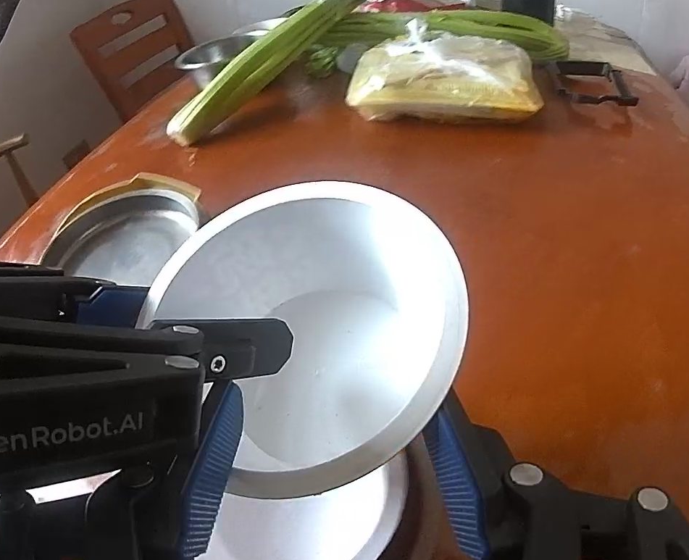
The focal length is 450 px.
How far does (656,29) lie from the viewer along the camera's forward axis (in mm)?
849

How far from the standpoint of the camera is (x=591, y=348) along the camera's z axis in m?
0.247

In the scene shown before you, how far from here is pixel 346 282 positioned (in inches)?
6.92

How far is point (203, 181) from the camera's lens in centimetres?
43.0

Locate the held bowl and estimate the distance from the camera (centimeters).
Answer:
(339,340), 16.8 centimeters

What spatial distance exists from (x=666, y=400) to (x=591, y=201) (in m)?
0.199

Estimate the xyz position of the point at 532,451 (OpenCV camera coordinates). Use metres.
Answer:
(0.100, 0.091, 0.208)

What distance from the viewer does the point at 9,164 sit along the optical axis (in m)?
0.827

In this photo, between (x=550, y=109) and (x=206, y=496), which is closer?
(x=206, y=496)

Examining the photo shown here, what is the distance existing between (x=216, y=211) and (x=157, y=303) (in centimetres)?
26.2

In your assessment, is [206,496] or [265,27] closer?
[206,496]

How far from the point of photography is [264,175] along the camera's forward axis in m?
0.422

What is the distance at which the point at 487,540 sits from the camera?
6.8 centimetres

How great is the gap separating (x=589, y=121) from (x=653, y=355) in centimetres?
33.8

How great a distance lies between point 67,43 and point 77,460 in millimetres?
1495

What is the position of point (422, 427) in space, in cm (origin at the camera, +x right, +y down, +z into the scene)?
(1.9, 3.6, 10.4)

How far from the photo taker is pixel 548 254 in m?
0.308

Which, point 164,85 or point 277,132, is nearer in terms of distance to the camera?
point 277,132
